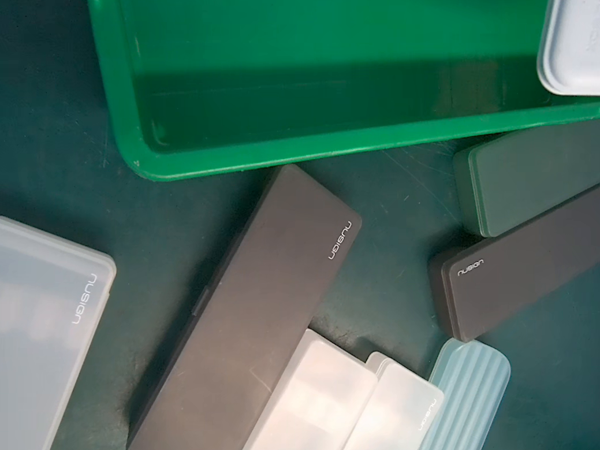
Depth order question: does the point at 582,204 come after the point at 121,433 going away from the camera?
Yes.
Does the point at 377,298 sit beyond the 0.15 m mark from the camera?
Yes.
Let me know the depth of the point at 92,289. Measure in metres.
0.214 m.
Roughly how far is the point at 377,298 from the point at 582,204 in the actual scene? Measure in metres.
0.210 m.
Tell me the distance from the camera to the point at 176,305. Measure in metres.
0.252 m.
How far away from the viewer does the point at 276,0 sit? Measure in metres.
0.245 m.
Could you work out the distance between the point at 178,278 and the point at 176,305? Measure in metres.
0.017 m.
